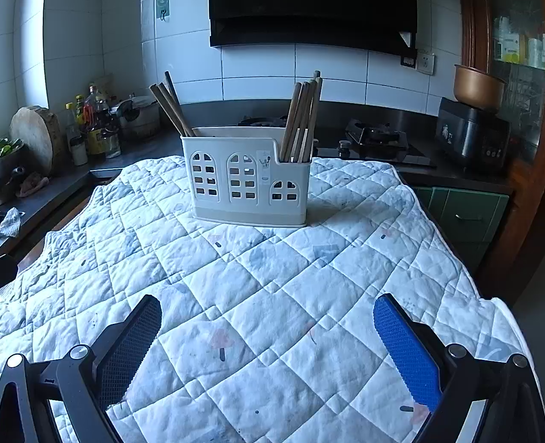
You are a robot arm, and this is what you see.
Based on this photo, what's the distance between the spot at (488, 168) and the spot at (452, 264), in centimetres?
about 71.3 cm
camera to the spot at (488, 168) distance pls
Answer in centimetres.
about 72.2 cm
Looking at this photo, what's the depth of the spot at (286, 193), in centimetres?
about 39.2 cm
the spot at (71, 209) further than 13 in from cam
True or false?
true
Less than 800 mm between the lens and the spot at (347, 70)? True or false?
false
